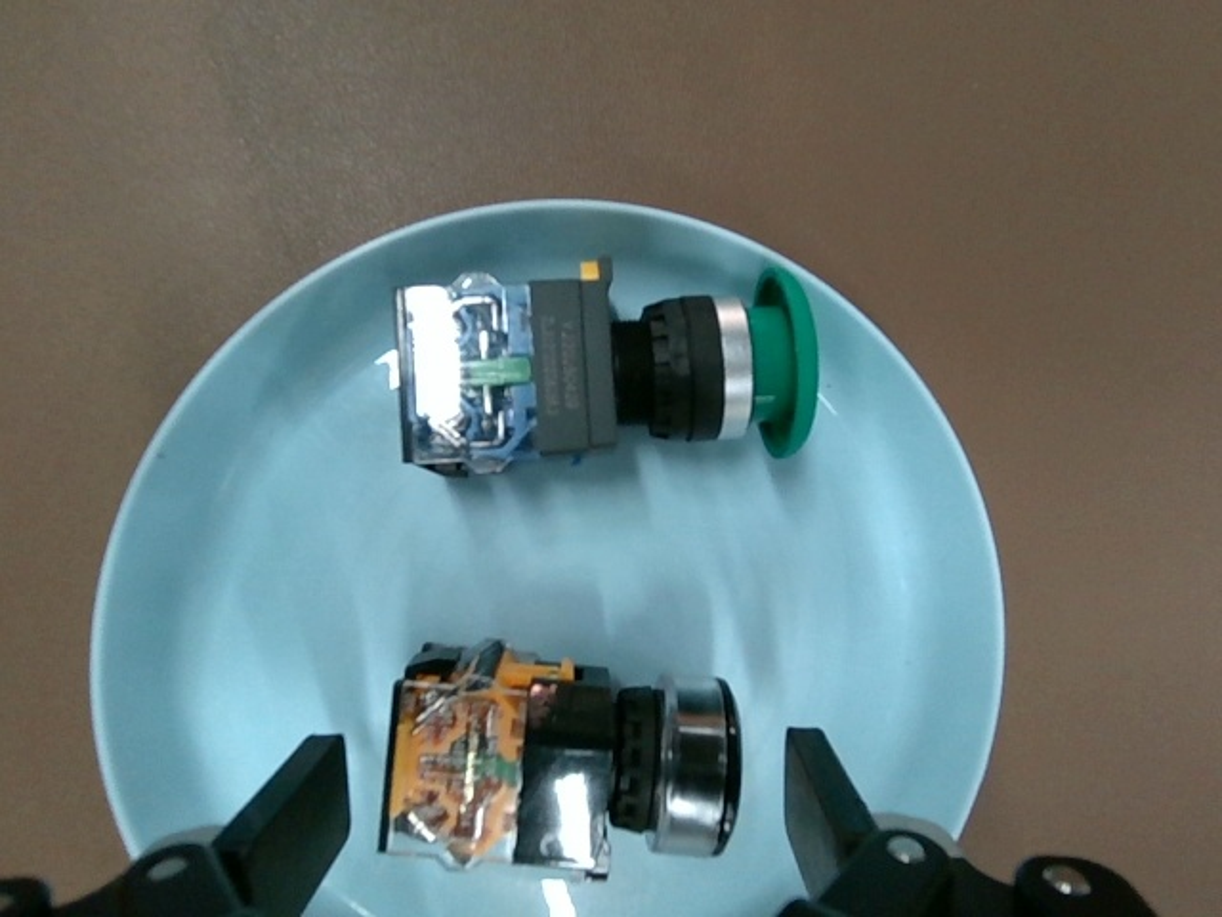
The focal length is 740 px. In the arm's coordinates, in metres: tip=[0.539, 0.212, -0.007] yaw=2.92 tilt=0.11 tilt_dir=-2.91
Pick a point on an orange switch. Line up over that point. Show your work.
Orange switch: pixel (554, 767)
Going straight down, the gripper lands at: (570, 746)
Error right in the image: about -0.003 m
Error up in the image: about 0.006 m (measured parallel to the ground, though from here the point appears below the landing spot)
Image right, in the arm's axes = (cos(yaw), sin(yaw)) = (cos(2.92), sin(2.92)) = (-0.976, 0.220)
Image up, in the arm's axes = (-sin(yaw), cos(yaw)) = (-0.220, -0.976)
Move = error right * image right + error up * image up = -0.003 * (-0.976, 0.220) + 0.006 * (-0.220, -0.976) = (0.002, -0.007) m
New position = tip + move = (0.539, 0.212) + (0.002, -0.007) = (0.541, 0.205) m
Distance to move = sqrt(0.002^2 + (-0.007)^2) = 0.007 m
Lined up before the move (within 0.02 m)? 0.007 < 0.02, so yes
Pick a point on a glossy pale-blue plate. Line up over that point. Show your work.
Glossy pale-blue plate: pixel (230, 497)
Going straight down, the gripper lands at: (570, 746)
Error right in the image: about -0.070 m
Error up in the image: about 0.058 m
Image right, in the arm's axes = (cos(yaw), sin(yaw)) = (cos(2.92), sin(2.92)) = (-0.976, 0.220)
Image up, in the arm's axes = (-sin(yaw), cos(yaw)) = (-0.220, -0.976)
Move = error right * image right + error up * image up = -0.070 * (-0.976, 0.220) + 0.058 * (-0.220, -0.976) = (0.056, -0.072) m
New position = tip + move = (0.539, 0.212) + (0.056, -0.072) = (0.595, 0.140) m
Distance to move = sqrt(0.056^2 + (-0.072)^2) = 0.091 m
Lined up before the move (within 0.02 m)? 0.091 >= 0.02, so no
